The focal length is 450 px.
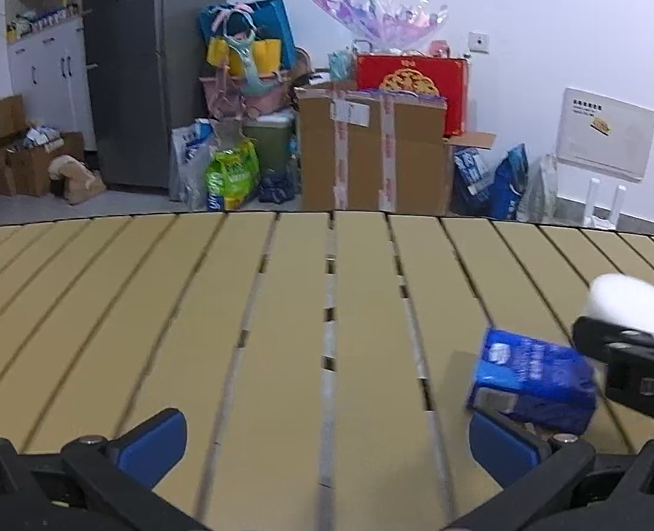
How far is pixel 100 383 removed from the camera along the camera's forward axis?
0.257 metres

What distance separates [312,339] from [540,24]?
6.190 feet

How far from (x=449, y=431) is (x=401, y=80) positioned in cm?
146.9

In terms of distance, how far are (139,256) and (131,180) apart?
188.2cm

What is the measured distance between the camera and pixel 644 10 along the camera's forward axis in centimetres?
129.8

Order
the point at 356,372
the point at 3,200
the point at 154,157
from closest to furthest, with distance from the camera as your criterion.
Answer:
the point at 356,372
the point at 154,157
the point at 3,200

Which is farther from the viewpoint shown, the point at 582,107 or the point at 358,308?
the point at 582,107

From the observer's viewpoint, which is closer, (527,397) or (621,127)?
(527,397)

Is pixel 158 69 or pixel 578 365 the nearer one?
pixel 578 365

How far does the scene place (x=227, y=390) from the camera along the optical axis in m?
0.257

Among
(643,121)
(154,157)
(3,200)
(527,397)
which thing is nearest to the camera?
(527,397)

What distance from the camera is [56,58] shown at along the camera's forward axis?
2215 millimetres

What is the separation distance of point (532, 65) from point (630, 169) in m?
0.631

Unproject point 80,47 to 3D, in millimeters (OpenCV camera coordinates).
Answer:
(-1445, -1324, 2113)

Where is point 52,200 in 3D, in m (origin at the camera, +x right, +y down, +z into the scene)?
(-1.525, -0.395, 2.135)

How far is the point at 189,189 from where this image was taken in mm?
1762

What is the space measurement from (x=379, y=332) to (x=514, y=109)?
1797 millimetres

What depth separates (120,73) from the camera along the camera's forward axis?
179.7cm

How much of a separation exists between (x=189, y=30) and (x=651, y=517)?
2.200 m

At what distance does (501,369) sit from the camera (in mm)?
230

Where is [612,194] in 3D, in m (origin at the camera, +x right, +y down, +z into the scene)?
(1.264, -0.342, 1.680)

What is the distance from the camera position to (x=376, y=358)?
284mm

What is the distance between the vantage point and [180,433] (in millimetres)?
121
